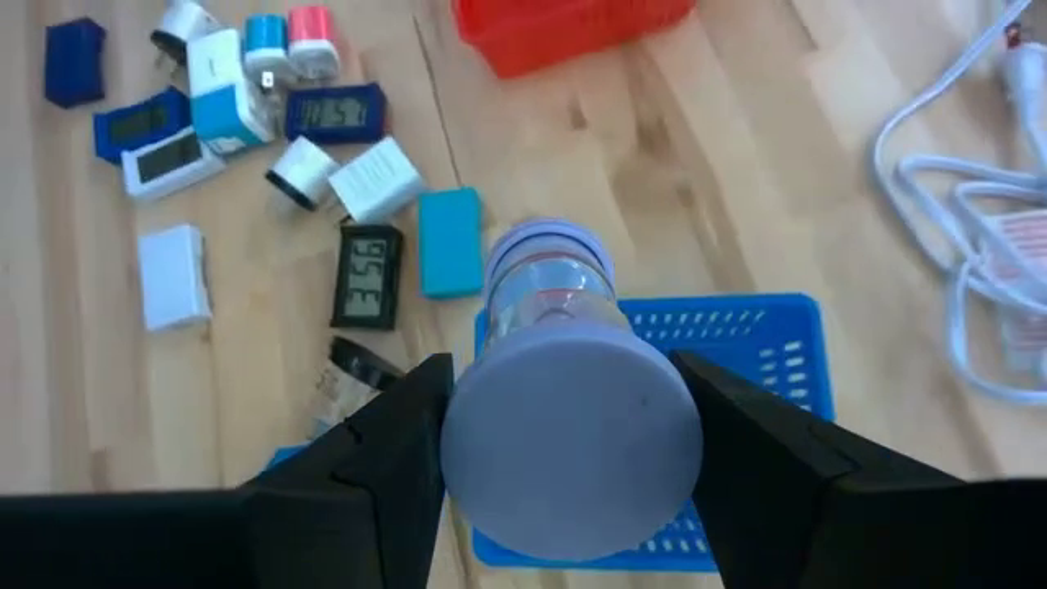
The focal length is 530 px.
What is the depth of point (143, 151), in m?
0.362
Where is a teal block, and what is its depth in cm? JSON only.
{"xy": [450, 242], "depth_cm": 31.3}
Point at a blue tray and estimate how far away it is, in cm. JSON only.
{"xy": [768, 354], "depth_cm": 26.6}
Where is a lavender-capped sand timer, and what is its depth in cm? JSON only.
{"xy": [566, 385], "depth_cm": 8.7}
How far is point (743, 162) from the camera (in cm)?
31.4
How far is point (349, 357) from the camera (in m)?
0.279
